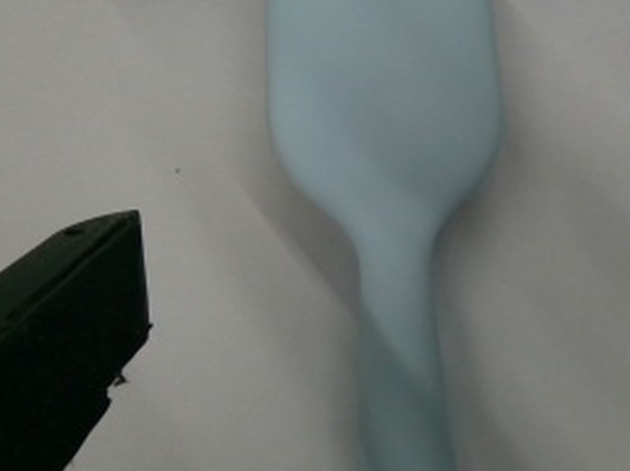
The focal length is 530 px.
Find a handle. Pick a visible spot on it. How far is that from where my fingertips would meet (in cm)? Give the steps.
Where the fingertips would meet: pixel (392, 218), depth ≈ 11.2 cm
Handle: pixel (406, 435), depth ≈ 13.9 cm
Forward = object depth - fingertip depth = 13.9 - 11.2 = 2.7 cm
Right of the fingertips ≈ 0.6 cm
Down from the fingertips ≈ 5.9 cm
Distance = √(forward² + right² + down²) = √(2.7² + 0.6² + 5.9²) = 6.5 cm
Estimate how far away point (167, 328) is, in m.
0.169
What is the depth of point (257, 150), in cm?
19.0
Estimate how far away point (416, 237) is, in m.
0.152
